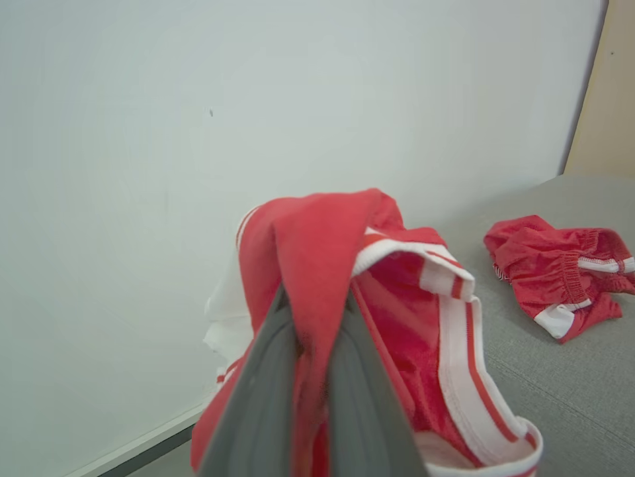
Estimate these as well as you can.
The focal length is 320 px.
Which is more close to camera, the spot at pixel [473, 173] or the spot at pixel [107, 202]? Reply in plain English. Pretty sure it's the spot at pixel [107, 202].
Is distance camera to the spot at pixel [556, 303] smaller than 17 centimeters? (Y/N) N
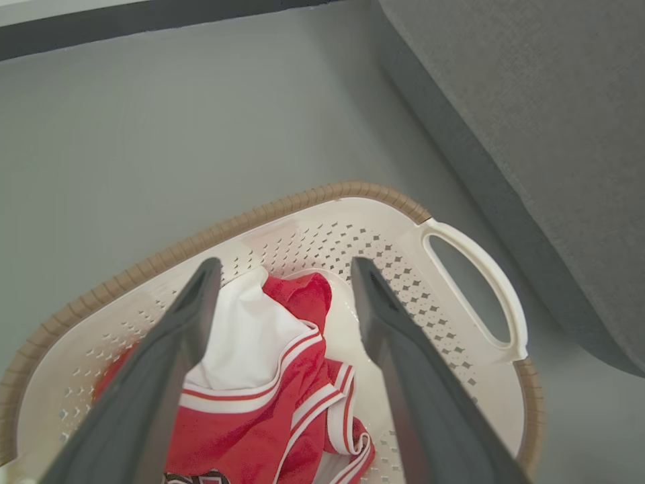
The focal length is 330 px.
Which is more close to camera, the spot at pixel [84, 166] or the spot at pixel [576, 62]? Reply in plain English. Pretty sure it's the spot at pixel [576, 62].
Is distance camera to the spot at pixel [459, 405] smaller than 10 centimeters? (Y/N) Y
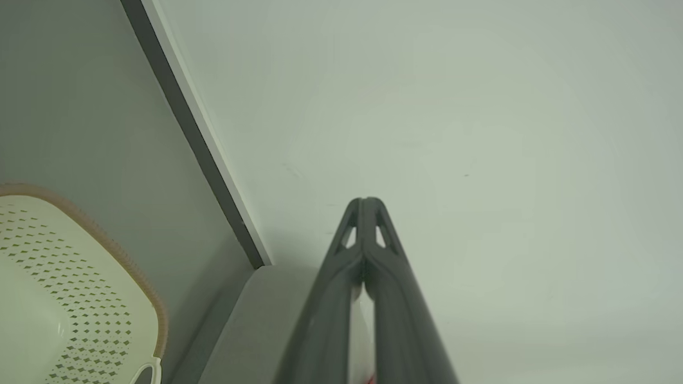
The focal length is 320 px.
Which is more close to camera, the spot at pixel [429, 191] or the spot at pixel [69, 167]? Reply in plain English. Pretty sure it's the spot at pixel [69, 167].
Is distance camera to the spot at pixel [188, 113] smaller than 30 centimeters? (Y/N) N
